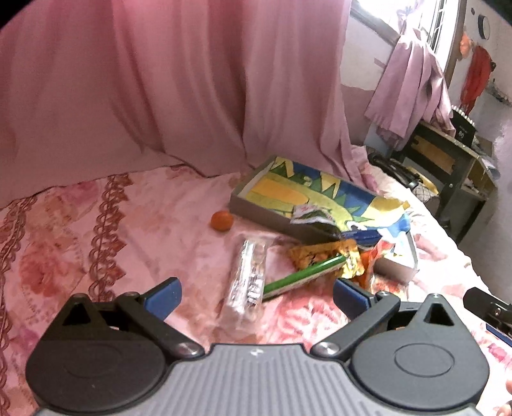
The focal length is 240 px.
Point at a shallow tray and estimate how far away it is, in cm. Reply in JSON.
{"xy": [256, 211], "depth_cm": 39.6}
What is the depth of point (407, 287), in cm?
38.0
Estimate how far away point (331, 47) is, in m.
0.441
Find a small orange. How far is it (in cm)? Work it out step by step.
Location: (221, 221)
Edges: (213, 229), (230, 213)
Size in pixels = √((230 − 213)² + (229 − 213)²) = 23 px
Physical size ≈ 3.7 cm
Depth = focal length × physical size / size in pixels = 240 × 3.7 / 23 = 38.6 cm
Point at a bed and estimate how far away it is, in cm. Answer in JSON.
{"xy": [96, 224], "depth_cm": 29.2}
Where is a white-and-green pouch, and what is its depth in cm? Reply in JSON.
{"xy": [312, 214], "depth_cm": 35.8}
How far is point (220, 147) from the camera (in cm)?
57.3
